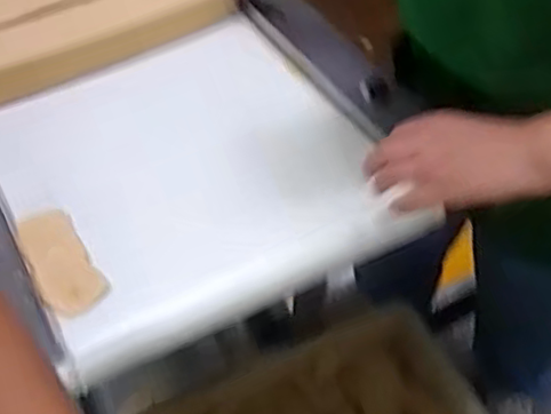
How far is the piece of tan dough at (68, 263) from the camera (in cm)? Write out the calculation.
Opposite edges: (30, 215), (87, 312)
Physical size ~ 11.0 cm
Apparent size = sqrt((87 - 30)**2 + (312 - 215)**2) = 113 px
Focal length ~ 710 px
Depth = focal length * physical size / apparent size = 710 * 11.0 / 113 = 69.1 cm
